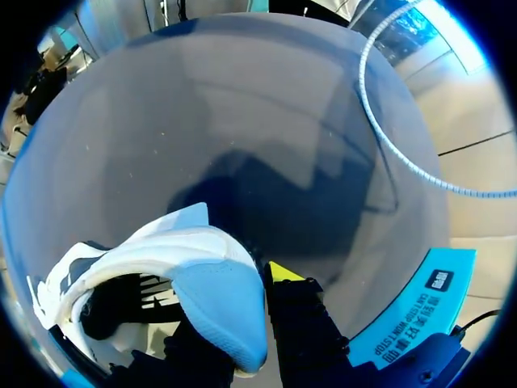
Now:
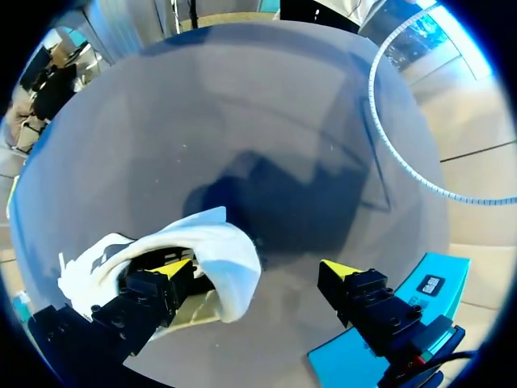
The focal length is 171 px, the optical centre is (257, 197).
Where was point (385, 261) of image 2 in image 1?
[390, 262]
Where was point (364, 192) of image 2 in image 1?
[367, 189]
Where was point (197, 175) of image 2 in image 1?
[180, 172]
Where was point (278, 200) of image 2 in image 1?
[273, 199]
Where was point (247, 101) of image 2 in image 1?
[236, 92]
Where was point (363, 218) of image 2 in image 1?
[366, 217]
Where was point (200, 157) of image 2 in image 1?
[184, 152]
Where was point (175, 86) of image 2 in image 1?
[159, 80]
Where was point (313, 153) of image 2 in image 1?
[311, 147]
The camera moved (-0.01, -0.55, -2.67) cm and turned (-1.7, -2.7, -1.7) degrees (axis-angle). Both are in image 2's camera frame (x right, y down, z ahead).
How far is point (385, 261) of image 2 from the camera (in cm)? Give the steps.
In image 1: (390, 262)
Lens distortion: too large to triangulate
Depth by eye: about 21.8 cm
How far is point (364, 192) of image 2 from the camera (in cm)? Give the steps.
In image 1: (367, 189)
Lens distortion: too large to triangulate
Depth by eye: about 21.8 cm
